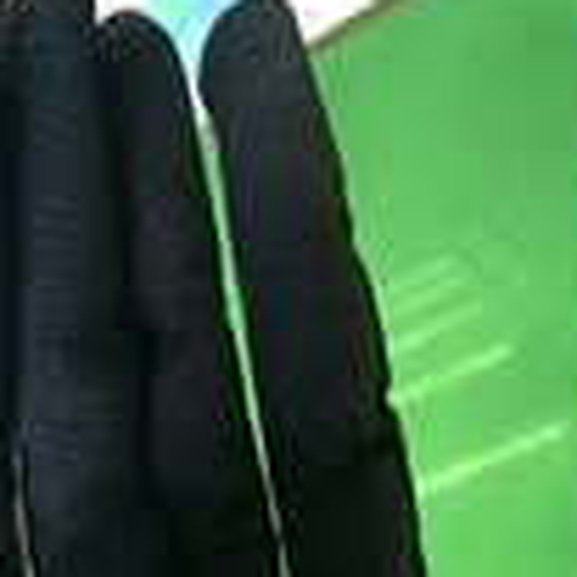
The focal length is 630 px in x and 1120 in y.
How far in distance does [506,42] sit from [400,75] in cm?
19.0

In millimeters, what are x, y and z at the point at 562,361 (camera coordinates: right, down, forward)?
(519, 81, 1268)

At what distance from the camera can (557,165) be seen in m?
1.230

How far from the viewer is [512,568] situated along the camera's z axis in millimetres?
1336

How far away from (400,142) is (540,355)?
0.355 meters

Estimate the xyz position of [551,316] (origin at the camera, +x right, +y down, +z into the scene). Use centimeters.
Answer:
(49.5, 3.3, 126.3)

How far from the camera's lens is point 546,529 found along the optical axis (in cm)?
131.4

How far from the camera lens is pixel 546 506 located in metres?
1.308

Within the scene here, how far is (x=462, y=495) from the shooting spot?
1.340 metres

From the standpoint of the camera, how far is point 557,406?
4.202ft

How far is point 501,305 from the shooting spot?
4.203 feet

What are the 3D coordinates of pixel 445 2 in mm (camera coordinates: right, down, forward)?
(288, -298, 1246)

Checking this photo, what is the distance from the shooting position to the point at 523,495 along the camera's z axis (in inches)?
51.78

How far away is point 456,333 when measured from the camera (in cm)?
130.6
